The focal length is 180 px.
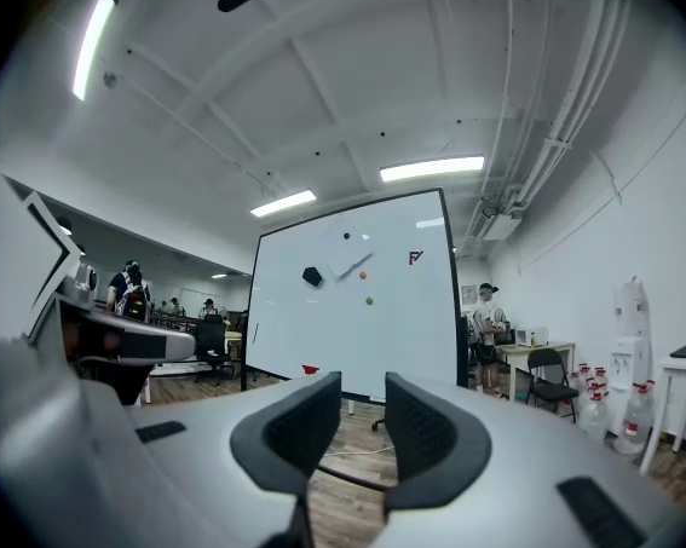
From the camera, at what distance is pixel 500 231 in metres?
3.02

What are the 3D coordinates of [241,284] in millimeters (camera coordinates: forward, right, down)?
(5043, -2968, 295)

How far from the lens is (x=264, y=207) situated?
2948 mm

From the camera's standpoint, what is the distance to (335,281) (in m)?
0.88

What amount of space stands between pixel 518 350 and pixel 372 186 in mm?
3755

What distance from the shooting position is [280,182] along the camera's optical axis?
3.52 m

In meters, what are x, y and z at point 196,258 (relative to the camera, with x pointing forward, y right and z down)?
(3.257, -2.989, -0.344)

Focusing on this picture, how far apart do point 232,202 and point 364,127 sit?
3.33 m

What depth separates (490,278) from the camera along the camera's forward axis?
4.35 metres

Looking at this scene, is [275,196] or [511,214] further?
[275,196]

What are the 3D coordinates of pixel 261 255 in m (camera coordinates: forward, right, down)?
(1.244, -0.569, -0.129)

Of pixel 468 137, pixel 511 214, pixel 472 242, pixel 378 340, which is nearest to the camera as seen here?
pixel 378 340

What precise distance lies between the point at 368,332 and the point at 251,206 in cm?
441.0

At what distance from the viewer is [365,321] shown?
29.29 inches

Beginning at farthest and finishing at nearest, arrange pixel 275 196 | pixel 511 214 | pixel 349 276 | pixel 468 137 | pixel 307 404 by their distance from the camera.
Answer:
pixel 275 196, pixel 511 214, pixel 468 137, pixel 349 276, pixel 307 404

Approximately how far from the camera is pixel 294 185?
11.894 ft

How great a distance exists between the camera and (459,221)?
383.5 cm

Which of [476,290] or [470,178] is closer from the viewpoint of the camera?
[470,178]

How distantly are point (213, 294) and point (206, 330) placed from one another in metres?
2.22

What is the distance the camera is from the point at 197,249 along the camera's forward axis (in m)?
3.21

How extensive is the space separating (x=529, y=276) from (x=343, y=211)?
394.8 cm

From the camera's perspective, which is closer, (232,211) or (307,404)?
(307,404)

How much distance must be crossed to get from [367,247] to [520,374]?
400.5 cm
